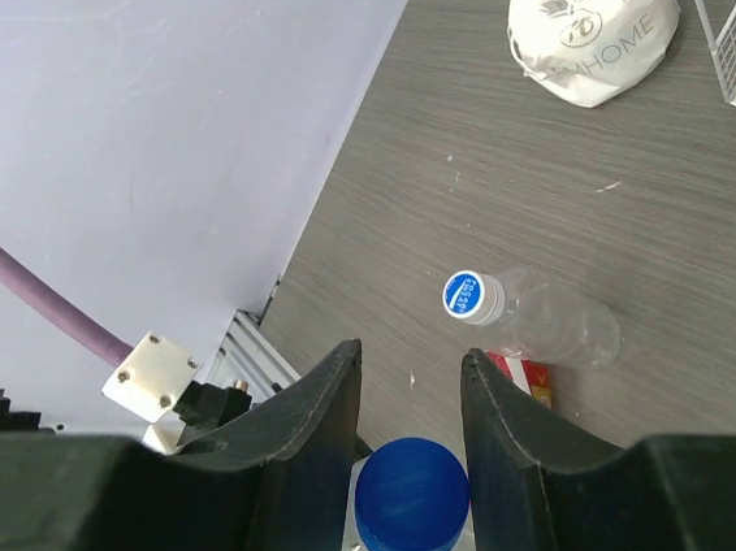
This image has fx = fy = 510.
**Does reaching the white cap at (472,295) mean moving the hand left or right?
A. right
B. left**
A

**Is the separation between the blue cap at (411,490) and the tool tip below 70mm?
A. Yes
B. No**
A

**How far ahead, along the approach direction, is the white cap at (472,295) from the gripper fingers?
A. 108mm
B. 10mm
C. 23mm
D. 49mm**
A

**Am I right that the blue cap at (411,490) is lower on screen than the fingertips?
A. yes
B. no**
A

